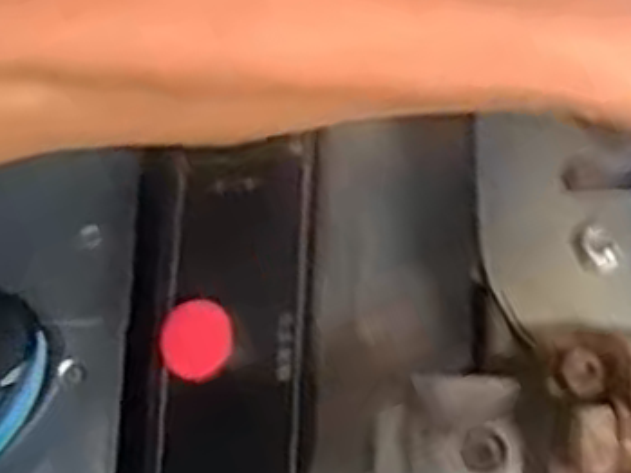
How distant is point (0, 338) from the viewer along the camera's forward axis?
729 mm

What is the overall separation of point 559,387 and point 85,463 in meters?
0.399

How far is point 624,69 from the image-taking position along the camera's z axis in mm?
360

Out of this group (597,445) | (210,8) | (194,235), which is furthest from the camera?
(194,235)

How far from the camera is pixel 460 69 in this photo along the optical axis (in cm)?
36.3

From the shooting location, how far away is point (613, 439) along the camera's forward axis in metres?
0.430

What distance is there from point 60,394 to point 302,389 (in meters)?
0.240

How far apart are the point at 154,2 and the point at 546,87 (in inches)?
4.78

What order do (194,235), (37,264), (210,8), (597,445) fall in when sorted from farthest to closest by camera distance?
(37,264) → (194,235) → (597,445) → (210,8)

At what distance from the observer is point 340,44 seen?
36.0 cm

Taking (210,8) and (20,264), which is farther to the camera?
(20,264)

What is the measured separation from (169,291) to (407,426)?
223mm

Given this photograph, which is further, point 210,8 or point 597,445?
point 597,445

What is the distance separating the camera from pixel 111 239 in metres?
0.808

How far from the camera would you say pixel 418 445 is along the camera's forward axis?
484 mm

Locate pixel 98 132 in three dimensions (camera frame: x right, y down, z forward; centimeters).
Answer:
(-7.1, -3.4, 39.0)

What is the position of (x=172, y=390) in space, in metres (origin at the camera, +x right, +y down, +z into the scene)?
(-0.078, 0.084, 0.669)

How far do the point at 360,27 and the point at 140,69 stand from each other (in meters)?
0.067

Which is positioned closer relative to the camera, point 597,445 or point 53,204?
point 597,445

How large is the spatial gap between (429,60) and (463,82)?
13mm

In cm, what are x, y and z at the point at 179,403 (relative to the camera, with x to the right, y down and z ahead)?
(-7.4, 9.0, 66.8)

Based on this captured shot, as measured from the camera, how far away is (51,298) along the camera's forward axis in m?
0.801

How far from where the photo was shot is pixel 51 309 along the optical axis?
31.52 inches
